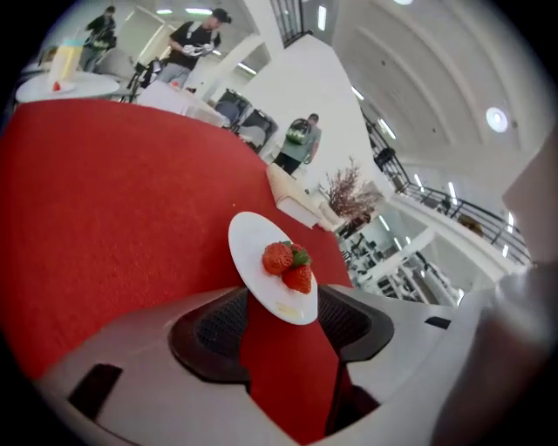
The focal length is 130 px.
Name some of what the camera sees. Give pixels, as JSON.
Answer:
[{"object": "plate", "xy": [249, 245]}]

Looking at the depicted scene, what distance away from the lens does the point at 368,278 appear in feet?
8.68

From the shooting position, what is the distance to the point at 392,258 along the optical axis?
8.641 feet

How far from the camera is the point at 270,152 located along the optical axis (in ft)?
9.11

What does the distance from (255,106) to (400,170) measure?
534.3cm

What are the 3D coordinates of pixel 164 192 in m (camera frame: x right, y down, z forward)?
(-0.127, -0.032, 0.112)

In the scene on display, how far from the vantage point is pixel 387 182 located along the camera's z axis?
3.82m

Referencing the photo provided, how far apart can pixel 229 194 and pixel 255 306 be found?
0.550 feet

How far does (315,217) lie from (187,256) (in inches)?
13.08

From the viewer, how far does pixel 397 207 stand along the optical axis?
11.738ft

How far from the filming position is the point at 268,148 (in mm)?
2750

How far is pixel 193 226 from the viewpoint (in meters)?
0.12

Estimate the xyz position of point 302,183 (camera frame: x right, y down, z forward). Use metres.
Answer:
(0.472, -0.910, 3.050)

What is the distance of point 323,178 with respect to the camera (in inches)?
116.68

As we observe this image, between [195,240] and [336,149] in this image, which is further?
[336,149]

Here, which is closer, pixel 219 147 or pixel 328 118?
pixel 219 147

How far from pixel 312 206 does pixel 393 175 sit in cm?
570.3

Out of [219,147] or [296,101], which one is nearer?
[219,147]
